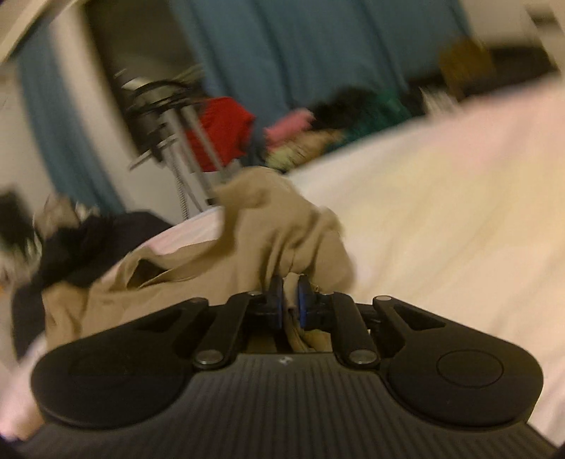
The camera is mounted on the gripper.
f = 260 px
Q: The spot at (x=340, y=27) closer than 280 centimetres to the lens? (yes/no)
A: Yes
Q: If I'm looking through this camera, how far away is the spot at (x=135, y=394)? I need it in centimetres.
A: 4.0 centimetres
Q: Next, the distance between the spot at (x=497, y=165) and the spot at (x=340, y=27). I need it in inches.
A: 55.2 inches
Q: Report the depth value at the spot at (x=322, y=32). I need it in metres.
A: 1.175 metres
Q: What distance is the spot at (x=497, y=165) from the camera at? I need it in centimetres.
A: 21.4 centimetres
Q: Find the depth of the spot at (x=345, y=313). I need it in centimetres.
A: 8.0 centimetres
